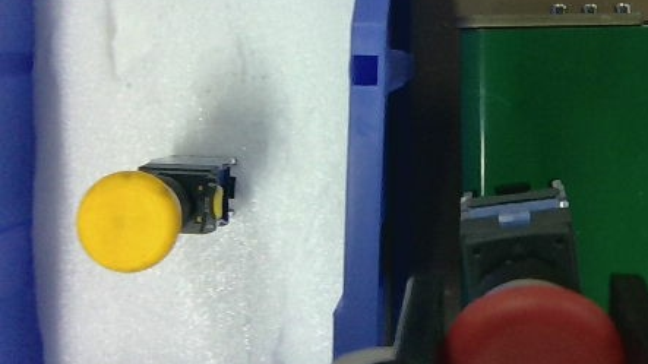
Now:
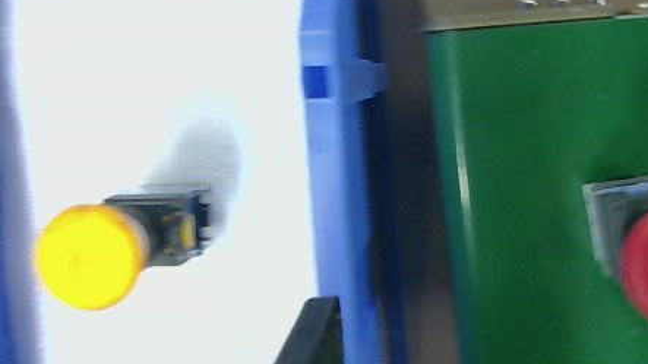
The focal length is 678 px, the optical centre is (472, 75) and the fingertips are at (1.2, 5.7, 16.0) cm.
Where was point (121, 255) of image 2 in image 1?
[160, 222]
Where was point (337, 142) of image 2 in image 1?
[378, 127]
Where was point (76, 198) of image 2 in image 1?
[113, 164]
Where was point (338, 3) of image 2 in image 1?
out of view
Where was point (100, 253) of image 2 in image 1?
[139, 219]
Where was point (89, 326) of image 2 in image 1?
[119, 287]
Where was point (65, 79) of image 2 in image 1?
[108, 50]
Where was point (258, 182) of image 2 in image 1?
[284, 158]
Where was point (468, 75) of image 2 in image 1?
[497, 70]
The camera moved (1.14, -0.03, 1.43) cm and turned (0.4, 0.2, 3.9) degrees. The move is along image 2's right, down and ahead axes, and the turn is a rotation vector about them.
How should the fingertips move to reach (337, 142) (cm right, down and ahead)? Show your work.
Same point in image 1: (378, 127)
Lens distortion: small
Corrected for the turn = (378, 127) rotated by (-0.4, -0.2, -3.9) degrees = (379, 138)
Disparity in x = 379 - 337 = 42 px
Pixels from centre = 379 - 472 = -93 px
Depth = (focal length * move right - pixels from centre * move ahead) / disparity = (678 * 1.14 - (-93) * 1.43) / 42 = (772.92 - (-132.99)) / 42 = 905.91 / 42 = 21.6 cm
Right of the camera = (x - centre x) * depth / focal length = (337 - 472) * 21.6 / 678 = -4.3 cm
Down from the camera = (y - centre y) * depth / focal length = (142 - 75) * 21.6 / 678 = 2.1 cm
Offset = (right, down, depth) - fingertips = (-4.3, 2.1, 21.6) - (1.2, 5.7, 16.0) = (-5.5, -3.6, 5.6) cm
Would the fingertips close on that exact spot? no
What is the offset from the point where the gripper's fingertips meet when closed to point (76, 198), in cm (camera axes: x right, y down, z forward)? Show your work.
Same point in image 1: (113, 164)
Lens distortion: small
Corrected for the turn = (113, 164) rotated by (-0.4, -0.2, -3.9) degrees = (117, 193)
Disparity in x = 117 - 76 = 41 px
Pixels from centre = 117 - 472 = -355 px
Depth = (focal length * move right - pixels from centre * move ahead) / disparity = (678 * 1.14 - (-355) * 1.43) / 41 = (772.92 - (-507.65)) / 41 = 1280.57 / 41 = 31.2 cm
Right of the camera = (x - centre x) * depth / focal length = (76 - 472) * 31.2 / 678 = -18.2 cm
Down from the camera = (y - centre y) * depth / focal length = (198 - 75) * 31.2 / 678 = 5.7 cm
Offset = (right, down, depth) - fingertips = (-18.2, 5.7, 31.2) - (1.2, 5.7, 16.0) = (-19.4, 0.0, 15.2) cm
Would the fingertips close on that exact spot? no
